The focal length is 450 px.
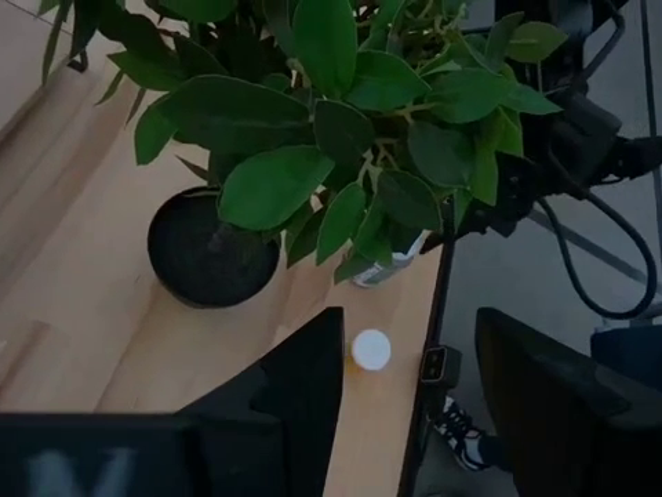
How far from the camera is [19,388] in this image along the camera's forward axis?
42.6 cm

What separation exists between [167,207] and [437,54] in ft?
1.05

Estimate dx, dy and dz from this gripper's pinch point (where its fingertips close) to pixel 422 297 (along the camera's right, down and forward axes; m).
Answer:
(0.110, 0.049, 0.516)

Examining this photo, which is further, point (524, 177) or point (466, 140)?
point (524, 177)

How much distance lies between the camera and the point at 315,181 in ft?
0.53

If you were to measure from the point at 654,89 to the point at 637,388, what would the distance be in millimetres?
3495

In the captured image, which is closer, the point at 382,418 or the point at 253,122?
the point at 253,122

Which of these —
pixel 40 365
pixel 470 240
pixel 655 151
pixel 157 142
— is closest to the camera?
pixel 157 142

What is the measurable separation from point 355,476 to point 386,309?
0.20 m

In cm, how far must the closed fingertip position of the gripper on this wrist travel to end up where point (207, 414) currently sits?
6.1

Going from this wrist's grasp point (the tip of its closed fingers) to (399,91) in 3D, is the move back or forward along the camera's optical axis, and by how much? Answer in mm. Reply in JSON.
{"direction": "forward", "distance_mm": 45}

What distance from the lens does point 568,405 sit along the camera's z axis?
0.204 feet

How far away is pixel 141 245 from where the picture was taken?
0.51m

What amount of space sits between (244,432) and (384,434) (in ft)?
1.75

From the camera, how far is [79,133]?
1.731ft

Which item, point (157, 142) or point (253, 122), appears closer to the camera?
point (253, 122)

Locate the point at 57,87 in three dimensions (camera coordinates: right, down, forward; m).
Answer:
(-0.310, -0.183, 0.536)

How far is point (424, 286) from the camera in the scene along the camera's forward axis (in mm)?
631

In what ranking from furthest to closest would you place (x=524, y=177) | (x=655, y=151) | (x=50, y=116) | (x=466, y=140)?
(x=655, y=151)
(x=50, y=116)
(x=524, y=177)
(x=466, y=140)

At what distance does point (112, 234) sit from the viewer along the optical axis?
502mm

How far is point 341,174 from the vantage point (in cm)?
16.9

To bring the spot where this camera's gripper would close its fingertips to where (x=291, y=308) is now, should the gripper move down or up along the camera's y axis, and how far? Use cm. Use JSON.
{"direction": "down", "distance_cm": 5.2}

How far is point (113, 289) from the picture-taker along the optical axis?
48.3 cm

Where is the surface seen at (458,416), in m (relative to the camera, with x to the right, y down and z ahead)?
(0.417, 0.547, 1.417)

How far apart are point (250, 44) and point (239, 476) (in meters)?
0.18

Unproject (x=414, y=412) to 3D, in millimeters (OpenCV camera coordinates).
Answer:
(107, 208, 558)

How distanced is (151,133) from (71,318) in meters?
0.32
